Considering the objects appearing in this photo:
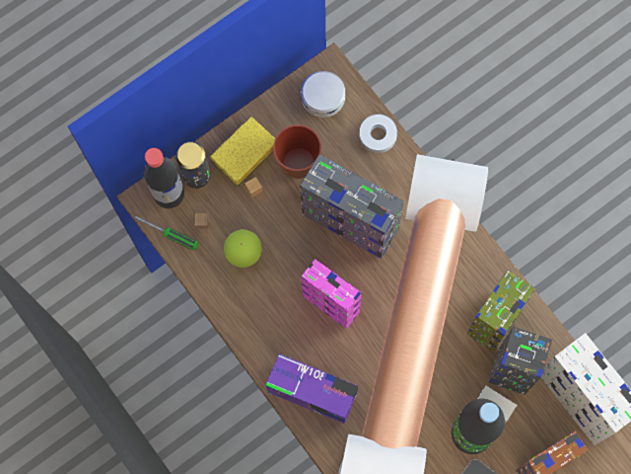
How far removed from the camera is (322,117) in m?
2.691

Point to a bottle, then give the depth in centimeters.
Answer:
[477, 426], 231.7 centimeters

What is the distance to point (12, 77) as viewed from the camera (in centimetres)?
355.4

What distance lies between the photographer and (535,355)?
7.761 feet

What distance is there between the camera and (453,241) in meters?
2.079

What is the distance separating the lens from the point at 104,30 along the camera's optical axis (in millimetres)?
3583

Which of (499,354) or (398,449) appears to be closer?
(398,449)

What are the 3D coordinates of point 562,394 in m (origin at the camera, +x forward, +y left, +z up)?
(2.501, -0.443, -0.282)

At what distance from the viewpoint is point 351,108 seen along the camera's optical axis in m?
2.703

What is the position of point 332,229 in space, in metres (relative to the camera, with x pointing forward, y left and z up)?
(2.621, -0.032, 0.014)

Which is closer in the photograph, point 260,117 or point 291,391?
point 291,391

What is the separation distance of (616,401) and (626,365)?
1.021 metres

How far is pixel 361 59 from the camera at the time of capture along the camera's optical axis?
11.658 feet

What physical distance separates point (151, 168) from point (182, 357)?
3.251 ft

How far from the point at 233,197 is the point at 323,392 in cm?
43.3

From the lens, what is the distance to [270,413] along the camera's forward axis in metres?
3.331

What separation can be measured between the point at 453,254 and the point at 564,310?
4.514 feet

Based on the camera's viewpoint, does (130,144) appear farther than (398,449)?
Yes
